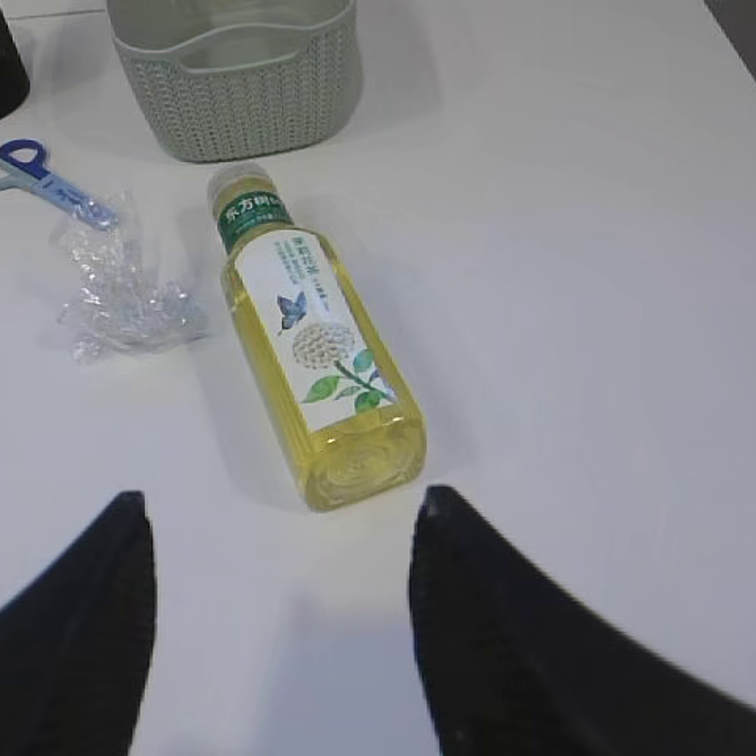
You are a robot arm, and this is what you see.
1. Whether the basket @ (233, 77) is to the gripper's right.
No.
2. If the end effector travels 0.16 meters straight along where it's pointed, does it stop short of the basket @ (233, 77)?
Yes.
